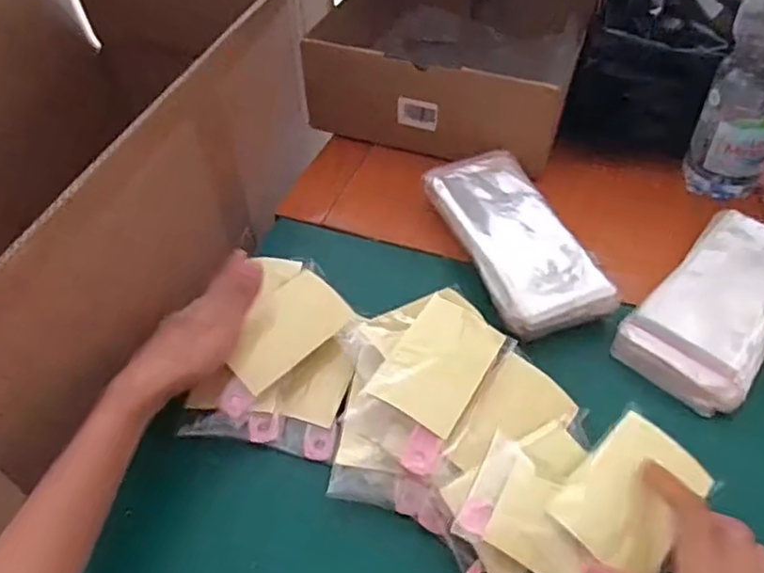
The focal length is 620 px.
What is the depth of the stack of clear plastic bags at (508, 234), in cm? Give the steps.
Opposite edges: (470, 157), (571, 327)
Physical size ≈ 16.7 cm
Apparent size = √((571 - 470)² + (327 - 157)²) = 198 px
Depth = focal length · physical size / apparent size = 620 · 16.7 / 198 = 52.3 cm
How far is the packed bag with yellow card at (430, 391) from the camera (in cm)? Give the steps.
Opposite edges: (451, 290), (348, 465)
Physical size ≈ 13.4 cm
Apparent size = √((451 - 348)² + (465 - 290)²) = 203 px
Depth = focal length · physical size / apparent size = 620 · 13.4 / 203 = 40.9 cm
